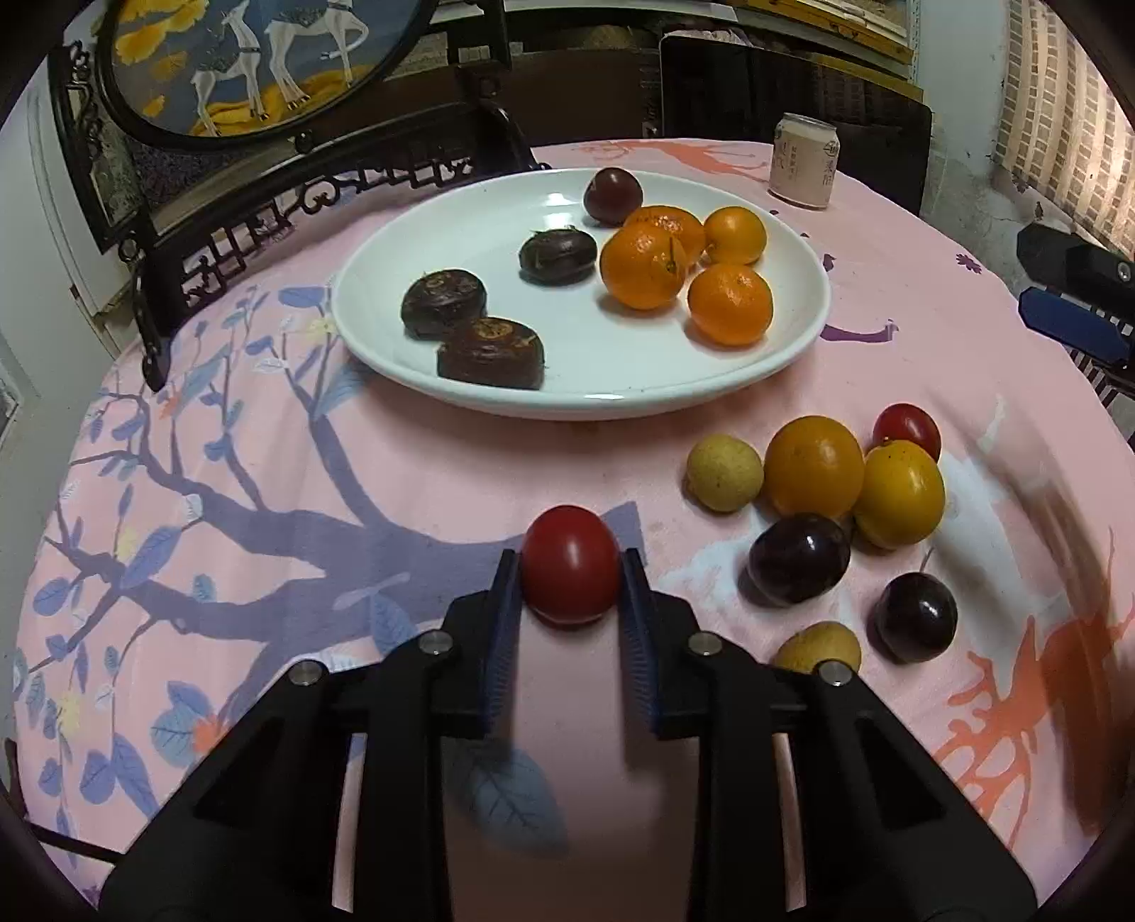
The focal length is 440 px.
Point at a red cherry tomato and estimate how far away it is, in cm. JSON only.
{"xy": [569, 563], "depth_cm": 10.8}
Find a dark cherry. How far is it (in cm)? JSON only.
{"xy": [612, 196], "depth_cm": 24.8}
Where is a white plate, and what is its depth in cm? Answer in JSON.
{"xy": [452, 213], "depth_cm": 26.2}
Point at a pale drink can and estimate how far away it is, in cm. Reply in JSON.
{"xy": [803, 161], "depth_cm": 29.1}
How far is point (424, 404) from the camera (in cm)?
17.6
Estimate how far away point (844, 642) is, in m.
0.092
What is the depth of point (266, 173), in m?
0.243
